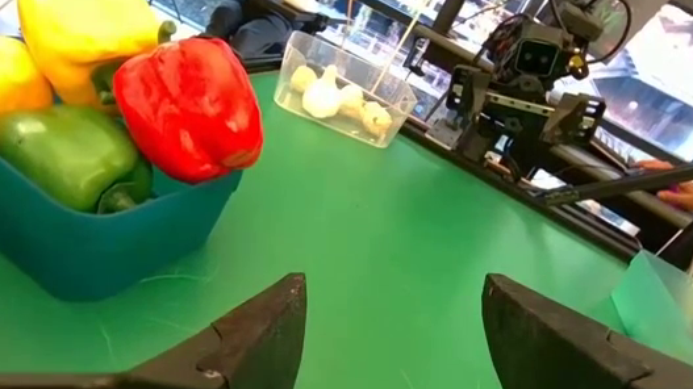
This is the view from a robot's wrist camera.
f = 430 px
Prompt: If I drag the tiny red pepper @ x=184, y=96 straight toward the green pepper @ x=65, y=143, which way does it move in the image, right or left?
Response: Left.

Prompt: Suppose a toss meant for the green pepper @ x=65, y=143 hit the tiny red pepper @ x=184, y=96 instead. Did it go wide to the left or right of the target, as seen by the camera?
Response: Right.

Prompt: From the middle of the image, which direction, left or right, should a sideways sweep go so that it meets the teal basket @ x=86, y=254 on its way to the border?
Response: Left.

